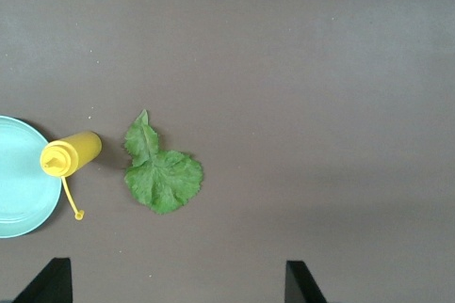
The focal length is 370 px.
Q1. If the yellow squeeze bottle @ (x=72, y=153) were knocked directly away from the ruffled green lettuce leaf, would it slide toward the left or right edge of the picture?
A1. left

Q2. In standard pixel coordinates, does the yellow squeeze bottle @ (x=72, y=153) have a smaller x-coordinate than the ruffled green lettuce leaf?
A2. yes

